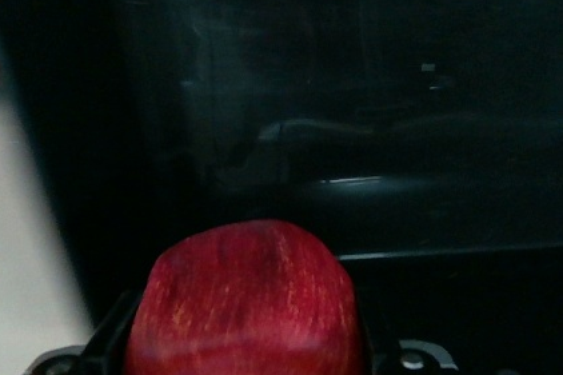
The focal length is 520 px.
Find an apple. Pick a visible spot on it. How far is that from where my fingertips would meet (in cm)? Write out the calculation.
Where the fingertips would meet: pixel (251, 312), depth ≈ 16.4 cm
Apple: pixel (246, 343), depth ≈ 12.1 cm
Ahead = object depth - fingertip depth = 12.1 - 16.4 = -4.3 cm
Right of the fingertips ≈ 0.1 cm
Down from the fingertips ≈ -0.9 cm
Straight-line distance = √(ahead² + right² + down²) = √((-4.3)² + 0.1² + (-0.9)²) = 4.4 cm
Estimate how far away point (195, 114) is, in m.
0.270
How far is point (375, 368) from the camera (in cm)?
11.5
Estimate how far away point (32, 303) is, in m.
0.331
